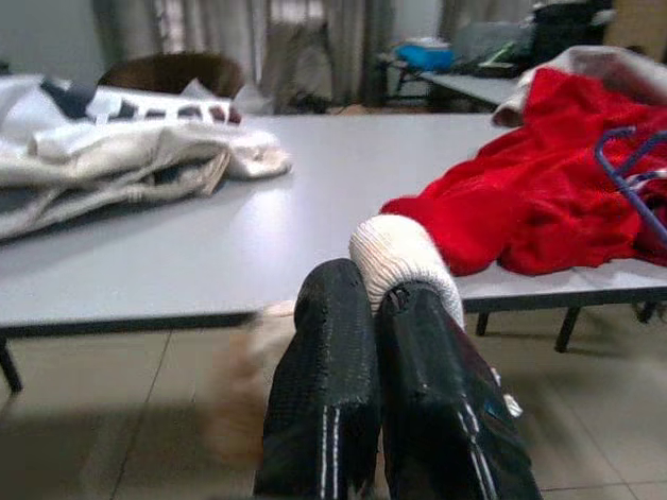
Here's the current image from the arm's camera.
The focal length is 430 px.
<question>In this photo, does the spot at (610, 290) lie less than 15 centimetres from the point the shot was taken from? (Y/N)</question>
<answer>N</answer>
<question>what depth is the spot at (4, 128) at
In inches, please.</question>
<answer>15.6 inches</answer>
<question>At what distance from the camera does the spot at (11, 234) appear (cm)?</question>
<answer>38.5 centimetres</answer>
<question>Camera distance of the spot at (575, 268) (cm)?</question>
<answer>35.9 centimetres</answer>
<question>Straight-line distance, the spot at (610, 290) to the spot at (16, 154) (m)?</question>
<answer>0.519 metres</answer>
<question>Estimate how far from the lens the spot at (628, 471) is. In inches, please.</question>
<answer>38.3 inches</answer>
